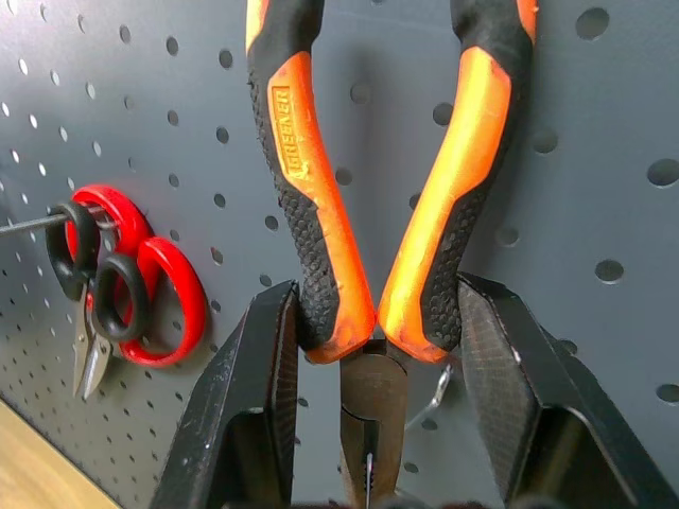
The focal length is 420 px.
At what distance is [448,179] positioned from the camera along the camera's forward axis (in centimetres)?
8.3

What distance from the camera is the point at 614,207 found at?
0.314ft

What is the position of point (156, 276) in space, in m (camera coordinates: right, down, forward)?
(-0.078, 0.009, 0.182)

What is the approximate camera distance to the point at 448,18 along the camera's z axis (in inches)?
3.87

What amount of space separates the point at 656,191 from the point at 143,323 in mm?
186

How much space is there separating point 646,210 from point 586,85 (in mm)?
31

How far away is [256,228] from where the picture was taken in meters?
0.149

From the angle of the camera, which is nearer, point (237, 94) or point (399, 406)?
point (399, 406)

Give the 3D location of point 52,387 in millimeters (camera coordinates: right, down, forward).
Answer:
(-216, 102, 317)

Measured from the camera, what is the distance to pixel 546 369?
0.210 ft

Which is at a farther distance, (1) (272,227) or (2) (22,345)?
(2) (22,345)

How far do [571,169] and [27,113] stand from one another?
0.766ft

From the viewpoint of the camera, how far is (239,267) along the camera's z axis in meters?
0.160

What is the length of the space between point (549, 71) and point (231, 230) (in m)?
0.111

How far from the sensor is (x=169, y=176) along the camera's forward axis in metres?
0.163

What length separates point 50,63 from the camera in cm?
17.8

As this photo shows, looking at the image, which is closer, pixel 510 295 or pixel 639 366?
pixel 510 295

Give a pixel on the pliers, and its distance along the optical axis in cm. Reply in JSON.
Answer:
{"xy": [331, 221], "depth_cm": 8.2}
